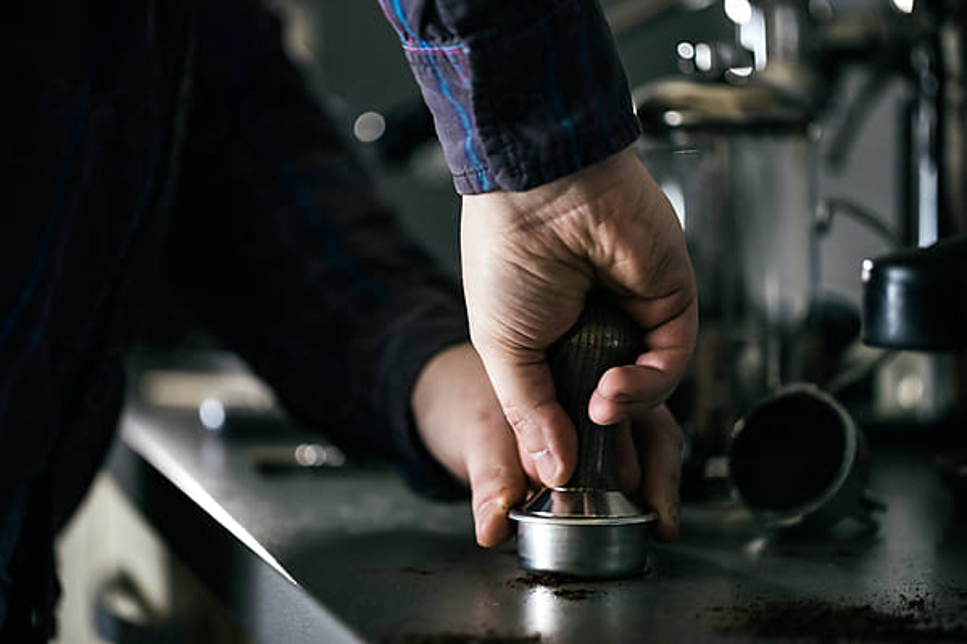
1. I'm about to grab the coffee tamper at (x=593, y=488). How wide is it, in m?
0.050 metres
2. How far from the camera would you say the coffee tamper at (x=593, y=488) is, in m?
0.719 metres
